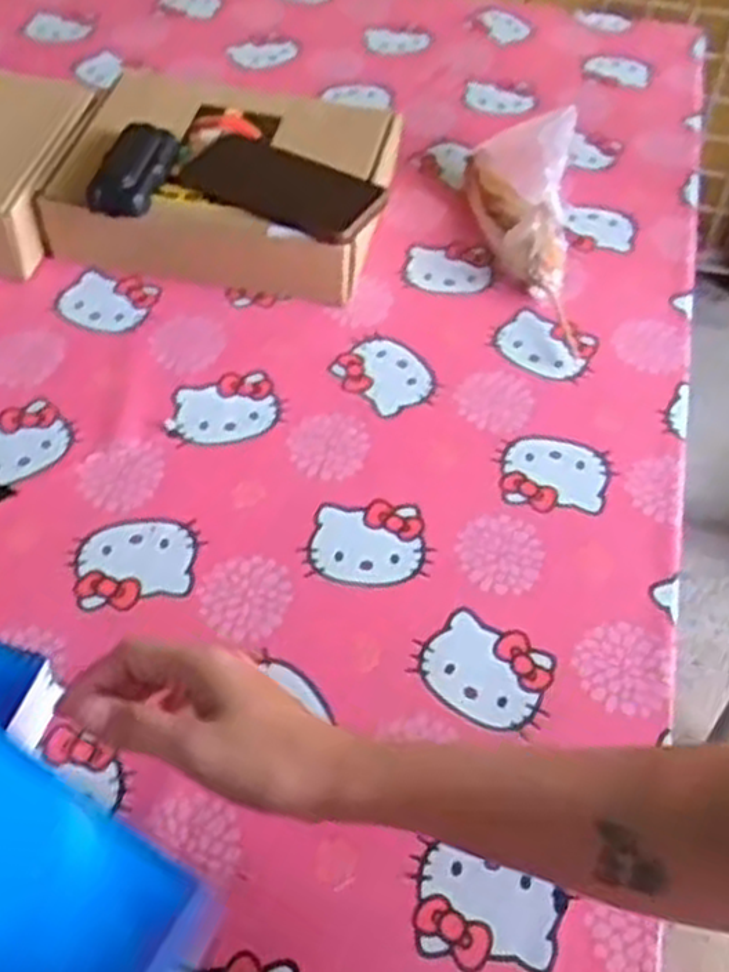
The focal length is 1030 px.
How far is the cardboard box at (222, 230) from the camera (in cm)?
92.9
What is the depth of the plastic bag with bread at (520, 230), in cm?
91.1
